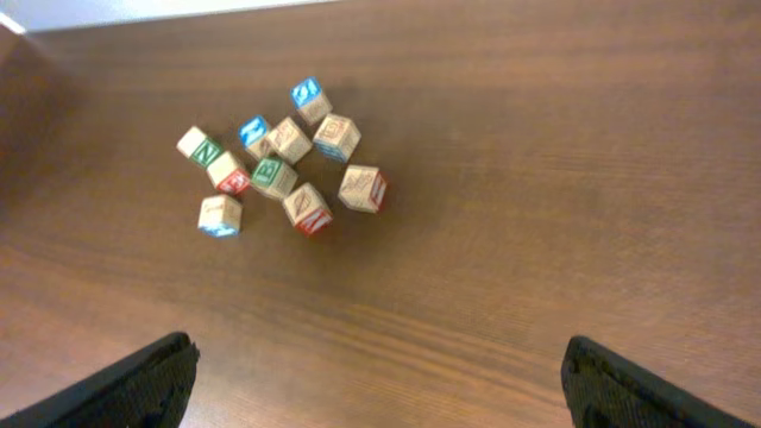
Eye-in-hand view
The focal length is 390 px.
### Say the depth of the block at [307, 212]. Tell me briefly.
I'd say 35.2 cm.

### Tell me the width of the block at [307, 212] in the real world. Tell me briefly.
Just about 3.5 cm.

